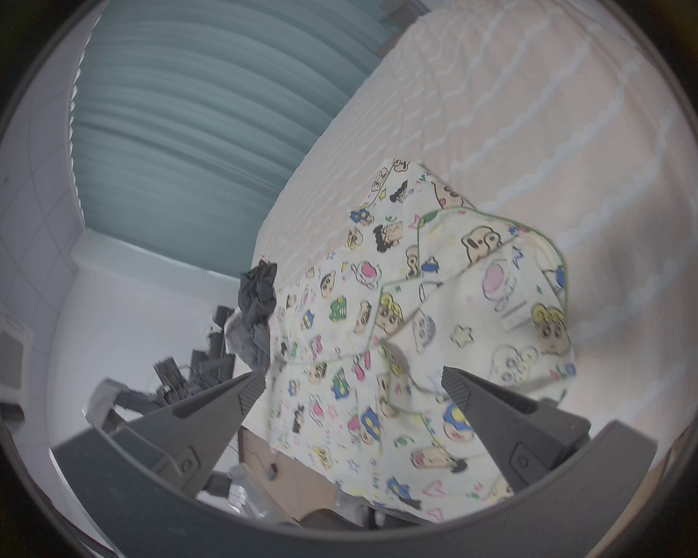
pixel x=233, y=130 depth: 105.0 centimeters
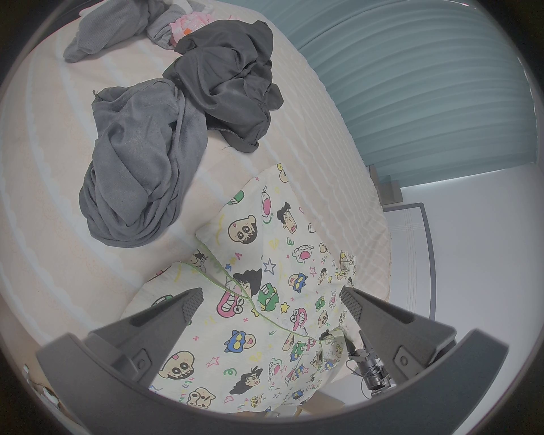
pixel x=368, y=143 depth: 119.1 centimeters
